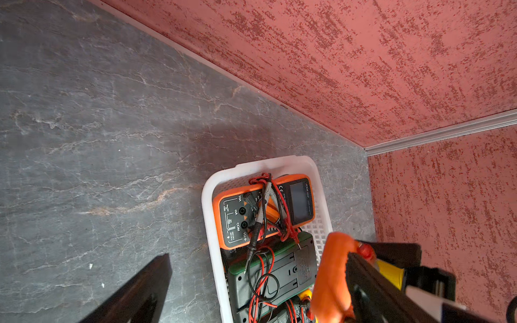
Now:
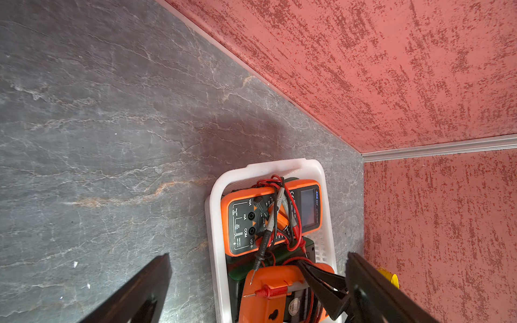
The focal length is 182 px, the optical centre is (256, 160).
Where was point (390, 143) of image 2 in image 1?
[390, 134]
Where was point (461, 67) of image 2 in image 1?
[439, 50]
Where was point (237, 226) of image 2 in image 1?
[230, 221]
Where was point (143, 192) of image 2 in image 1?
[146, 200]
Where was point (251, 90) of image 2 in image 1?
[241, 98]
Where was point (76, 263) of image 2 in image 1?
[91, 265]
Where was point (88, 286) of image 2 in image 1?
[102, 285]
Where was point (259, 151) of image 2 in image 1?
[253, 154]
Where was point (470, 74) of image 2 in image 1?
[450, 55]
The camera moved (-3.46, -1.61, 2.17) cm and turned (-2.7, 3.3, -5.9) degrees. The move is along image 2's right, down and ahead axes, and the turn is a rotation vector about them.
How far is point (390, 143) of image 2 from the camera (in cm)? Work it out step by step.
Match in image 1: (390, 134)
Lens distortion: small
Corrected for the turn = (390, 134) rotated by (2.7, -3.3, 5.9) degrees = (378, 139)
Shift in x = 378 − 390 = -12 px
Pixels from centre = 378 − 256 = 122 px
Depth = (focal length × move right − pixels from centre × move ahead) ÷ shift = (182 × (-3.46) − 122 × 2.17) ÷ (-12) = (-629.72 − 264.74) ÷ (-12) = -894.46 ÷ (-12) = 74.5 cm
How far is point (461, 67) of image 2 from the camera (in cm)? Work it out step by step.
Match in image 1: (439, 50)
Lens distortion: small, but non-square pixels can throw off triangulation
Estimated depth ≈ 35.8 cm
